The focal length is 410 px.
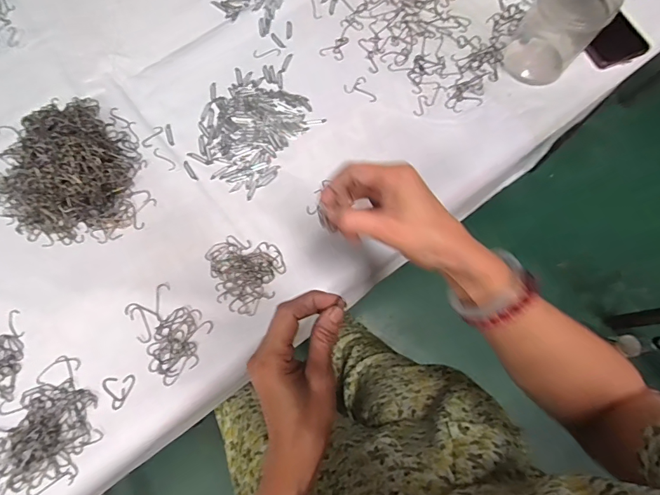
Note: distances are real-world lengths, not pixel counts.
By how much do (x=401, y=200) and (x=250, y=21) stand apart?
0.439 m

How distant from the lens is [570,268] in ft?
4.729

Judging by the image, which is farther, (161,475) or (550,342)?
(161,475)

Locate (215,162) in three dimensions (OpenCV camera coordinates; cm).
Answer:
(-15.2, -11.3, 52.8)

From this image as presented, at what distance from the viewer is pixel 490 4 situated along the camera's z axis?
0.620 metres

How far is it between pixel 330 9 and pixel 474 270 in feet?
1.576

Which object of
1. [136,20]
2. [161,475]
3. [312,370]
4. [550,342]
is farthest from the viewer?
[161,475]

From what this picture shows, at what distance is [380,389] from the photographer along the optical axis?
0.604m

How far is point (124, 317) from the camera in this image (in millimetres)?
463

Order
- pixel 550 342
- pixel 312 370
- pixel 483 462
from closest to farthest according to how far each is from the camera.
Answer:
pixel 312 370 < pixel 550 342 < pixel 483 462

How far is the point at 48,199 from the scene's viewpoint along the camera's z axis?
470 mm

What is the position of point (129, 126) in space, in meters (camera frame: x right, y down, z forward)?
(-0.274, -0.165, 0.535)

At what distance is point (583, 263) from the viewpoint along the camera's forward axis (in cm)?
139.7

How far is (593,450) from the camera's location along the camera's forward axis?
371 mm

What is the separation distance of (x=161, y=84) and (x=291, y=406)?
0.485 metres

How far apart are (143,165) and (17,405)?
1.026 feet

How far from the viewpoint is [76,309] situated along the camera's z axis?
0.464 meters

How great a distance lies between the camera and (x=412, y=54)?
0.592 meters

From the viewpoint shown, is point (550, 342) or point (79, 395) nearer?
point (550, 342)

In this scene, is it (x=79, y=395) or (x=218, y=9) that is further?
(x=218, y=9)

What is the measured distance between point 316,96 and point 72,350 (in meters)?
0.441

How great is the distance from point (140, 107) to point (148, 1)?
184mm

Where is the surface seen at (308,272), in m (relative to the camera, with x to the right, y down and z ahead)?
(-0.028, 0.030, 0.495)
